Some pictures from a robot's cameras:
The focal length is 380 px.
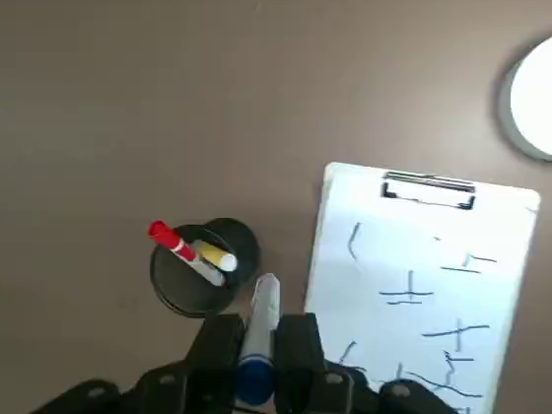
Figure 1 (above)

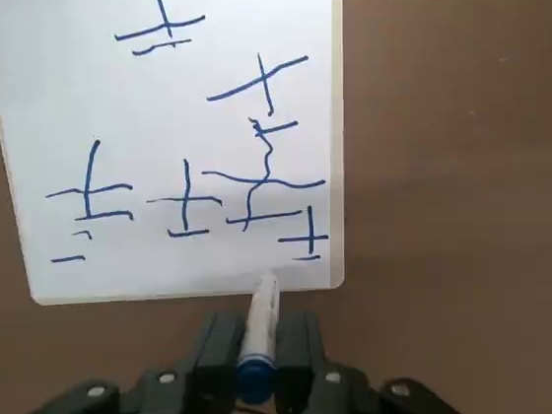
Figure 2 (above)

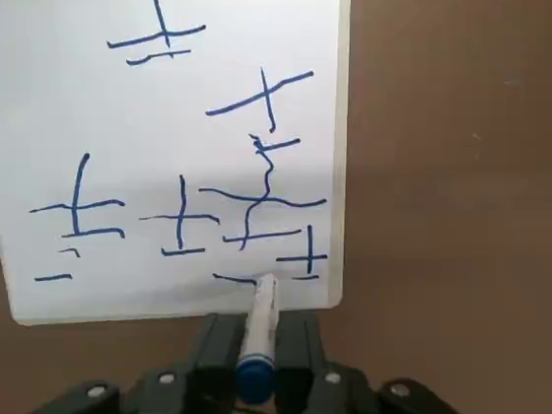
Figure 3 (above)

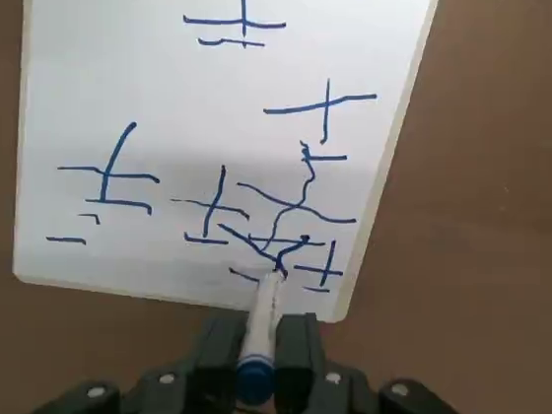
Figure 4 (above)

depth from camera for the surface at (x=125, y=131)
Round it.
0.23 meters.
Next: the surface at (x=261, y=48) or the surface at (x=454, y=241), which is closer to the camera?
The surface at (x=261, y=48).
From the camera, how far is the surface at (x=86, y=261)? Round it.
0.25 meters.
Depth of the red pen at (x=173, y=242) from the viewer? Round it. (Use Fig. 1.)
0.35 meters.
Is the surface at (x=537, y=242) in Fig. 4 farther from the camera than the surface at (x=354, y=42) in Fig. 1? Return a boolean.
False
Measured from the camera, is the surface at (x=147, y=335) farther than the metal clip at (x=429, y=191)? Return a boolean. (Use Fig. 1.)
True
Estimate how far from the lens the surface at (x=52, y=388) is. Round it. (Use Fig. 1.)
0.52 meters.
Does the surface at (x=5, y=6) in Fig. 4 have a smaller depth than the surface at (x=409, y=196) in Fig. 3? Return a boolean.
True
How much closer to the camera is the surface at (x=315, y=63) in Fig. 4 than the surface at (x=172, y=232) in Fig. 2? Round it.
0.04 meters.
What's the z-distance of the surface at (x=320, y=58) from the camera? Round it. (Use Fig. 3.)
0.23 meters.
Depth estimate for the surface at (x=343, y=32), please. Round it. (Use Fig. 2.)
0.24 meters.
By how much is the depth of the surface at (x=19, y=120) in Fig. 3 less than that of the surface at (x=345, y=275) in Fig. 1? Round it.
0.20 meters.
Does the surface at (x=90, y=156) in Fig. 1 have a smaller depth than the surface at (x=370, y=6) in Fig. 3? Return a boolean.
False
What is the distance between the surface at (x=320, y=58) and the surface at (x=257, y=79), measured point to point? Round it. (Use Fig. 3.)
0.04 meters.
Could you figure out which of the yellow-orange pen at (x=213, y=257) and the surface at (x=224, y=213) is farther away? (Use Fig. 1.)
The surface at (x=224, y=213).
